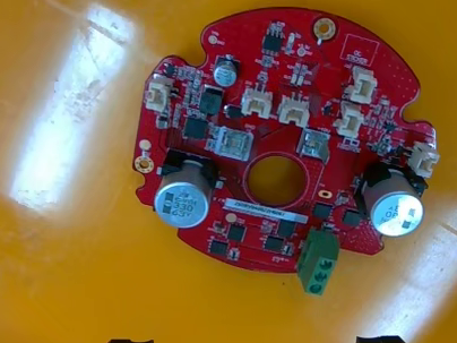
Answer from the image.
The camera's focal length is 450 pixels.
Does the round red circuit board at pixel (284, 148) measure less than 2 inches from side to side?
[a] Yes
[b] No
[b]
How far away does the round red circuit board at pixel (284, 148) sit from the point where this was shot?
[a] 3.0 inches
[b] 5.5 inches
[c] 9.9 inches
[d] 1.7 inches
[b]
